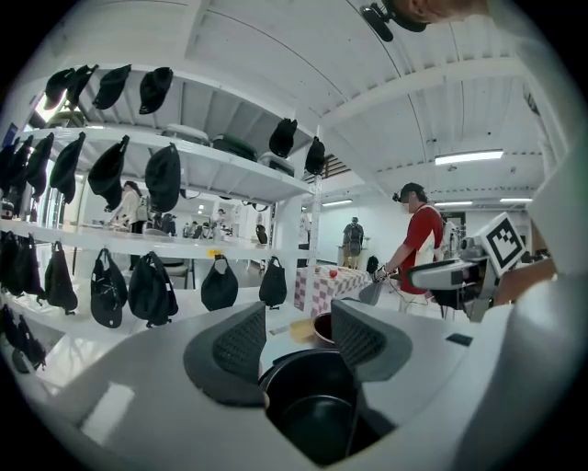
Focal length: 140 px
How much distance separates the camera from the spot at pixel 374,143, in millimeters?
2026 millimeters
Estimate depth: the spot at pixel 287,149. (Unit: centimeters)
73.8 centimeters
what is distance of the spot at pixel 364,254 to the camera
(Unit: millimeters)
3970 millimeters
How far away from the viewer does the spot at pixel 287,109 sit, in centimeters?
134.2 centimeters
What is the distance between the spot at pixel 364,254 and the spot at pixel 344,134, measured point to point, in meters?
3.295 meters
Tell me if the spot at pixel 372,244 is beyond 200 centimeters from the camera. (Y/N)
Y
